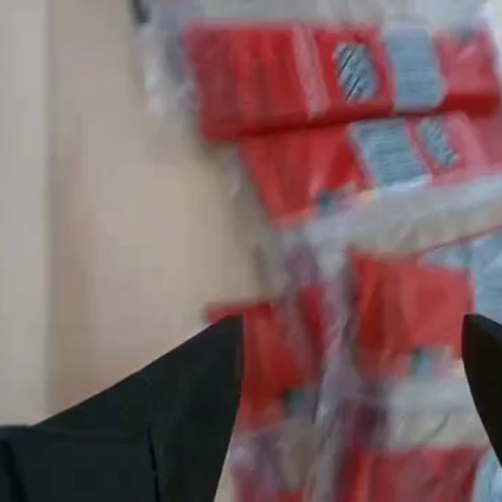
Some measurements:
(1) To centre the barcode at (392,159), which direction would be counterproductive to pan, left or right?
[A] right [B] left
Solution: B
(2) To drag the barcode toward the centre of the photo, which way should it be pulled, left or right?
[A] right [B] left
Solution: B
